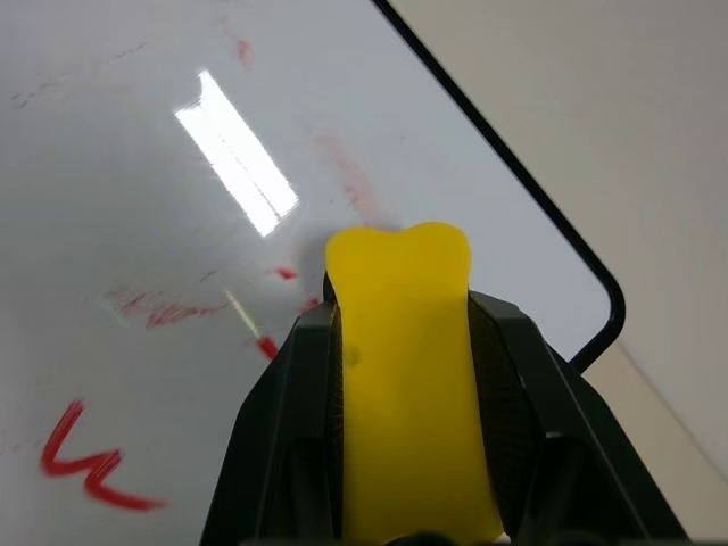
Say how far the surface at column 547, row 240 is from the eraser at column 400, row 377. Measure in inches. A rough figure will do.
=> 3 inches.
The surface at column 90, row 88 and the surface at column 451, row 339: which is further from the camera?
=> The surface at column 90, row 88.
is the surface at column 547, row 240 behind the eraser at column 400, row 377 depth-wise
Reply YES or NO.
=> YES.
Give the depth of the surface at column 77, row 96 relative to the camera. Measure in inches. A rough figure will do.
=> 5 inches.
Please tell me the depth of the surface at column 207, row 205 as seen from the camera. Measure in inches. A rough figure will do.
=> 5 inches.
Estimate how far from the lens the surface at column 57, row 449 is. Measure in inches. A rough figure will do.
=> 4 inches.
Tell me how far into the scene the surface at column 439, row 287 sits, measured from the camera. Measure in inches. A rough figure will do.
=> 4 inches.
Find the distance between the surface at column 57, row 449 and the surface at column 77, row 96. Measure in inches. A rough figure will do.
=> 4 inches.
